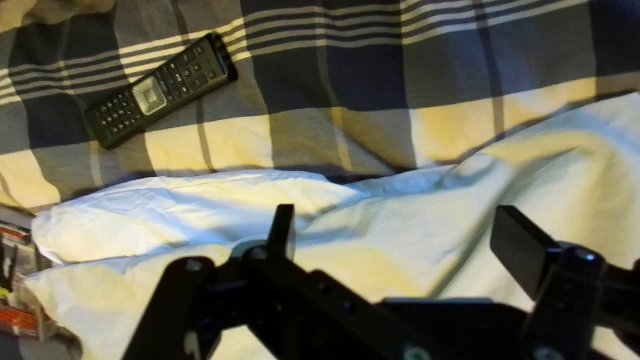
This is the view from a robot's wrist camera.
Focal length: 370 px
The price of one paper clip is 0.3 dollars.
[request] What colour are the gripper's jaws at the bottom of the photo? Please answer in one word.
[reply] Black
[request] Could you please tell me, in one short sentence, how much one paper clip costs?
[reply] One paper clip costs 0.3 dollars.
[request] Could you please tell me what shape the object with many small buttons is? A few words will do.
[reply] Long and roughly rectangular
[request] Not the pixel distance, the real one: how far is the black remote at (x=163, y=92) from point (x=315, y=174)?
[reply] ~18.5 centimetres
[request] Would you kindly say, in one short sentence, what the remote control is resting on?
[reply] The remote control is resting on a plaid cloth.
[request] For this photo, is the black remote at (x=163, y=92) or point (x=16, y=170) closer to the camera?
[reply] the black remote at (x=163, y=92)
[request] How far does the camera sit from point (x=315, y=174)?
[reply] ~36.5 centimetres
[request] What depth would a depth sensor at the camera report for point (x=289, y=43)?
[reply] ~35.3 centimetres
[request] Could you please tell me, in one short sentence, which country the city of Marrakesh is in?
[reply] Marrakesh is in Morocco.
